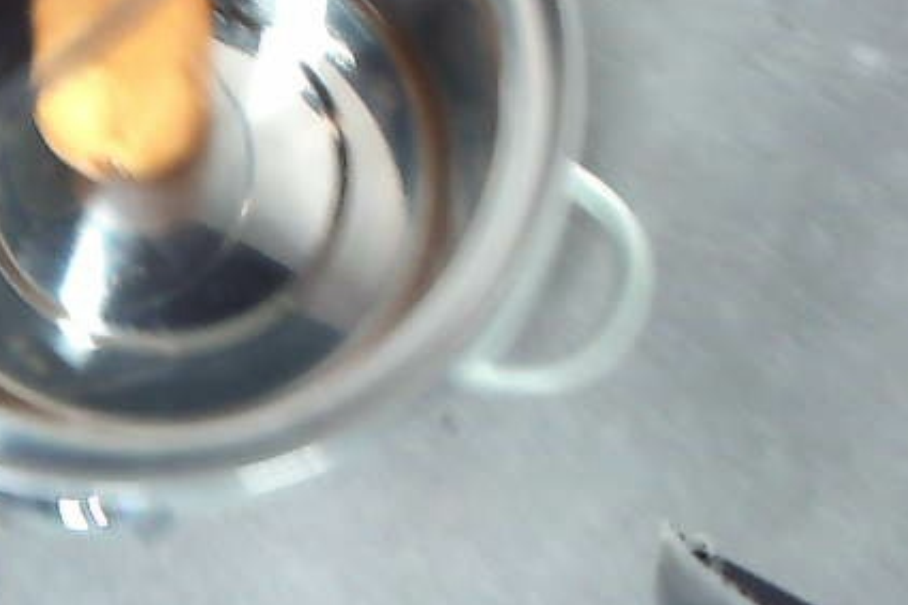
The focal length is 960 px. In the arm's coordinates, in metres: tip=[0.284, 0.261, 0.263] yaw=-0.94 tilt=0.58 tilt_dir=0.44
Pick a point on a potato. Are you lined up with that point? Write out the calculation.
Potato: pixel (124, 39)
Going straight down, the gripper lands at: (259, 555)
Error right in the picture: about -0.048 m
Error up in the picture: about 0.144 m
Picture right, in the arm's axes = (cos(yaw), sin(yaw)) = (cos(-0.94), sin(-0.94)) = (0.590, -0.808)
Picture up, in the arm's axes = (-sin(yaw), cos(yaw)) = (0.808, 0.590)
Move = error right * picture right + error up * picture up = -0.048 * (0.590, -0.808) + 0.144 * (0.808, 0.590) = (0.088, 0.124) m
New position = tip + move = (0.284, 0.261) + (0.088, 0.124) = (0.372, 0.385) m
Length of the move = sqrt(0.088^2 + 0.124^2) = 0.152 m
Lined up (within 0.02 m)? 0.152 >= 0.02, so no
